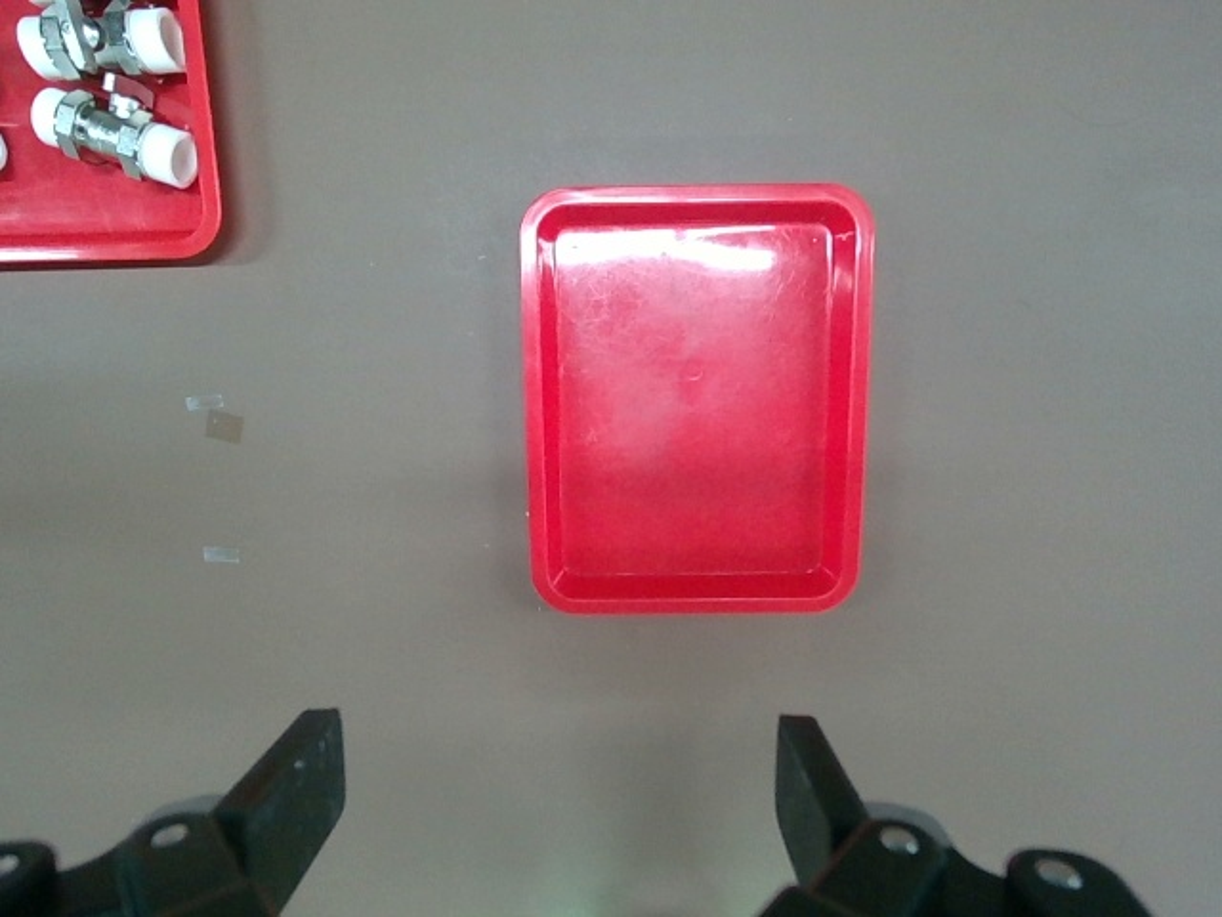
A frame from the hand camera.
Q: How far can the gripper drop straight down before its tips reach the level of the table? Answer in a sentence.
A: The drop is 45.0 centimetres.
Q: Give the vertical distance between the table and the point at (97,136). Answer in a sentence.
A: Its height is 4.5 centimetres.
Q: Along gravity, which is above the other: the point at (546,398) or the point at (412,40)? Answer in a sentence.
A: The point at (546,398) is higher.
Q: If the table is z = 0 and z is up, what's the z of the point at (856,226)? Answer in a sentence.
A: Its height is 3.1 centimetres.
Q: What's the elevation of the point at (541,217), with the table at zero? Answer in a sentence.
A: Its height is 3.0 centimetres.
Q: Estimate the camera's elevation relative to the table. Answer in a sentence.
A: The camera is at 59.9 centimetres.
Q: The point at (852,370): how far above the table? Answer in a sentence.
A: Its height is 2.8 centimetres.
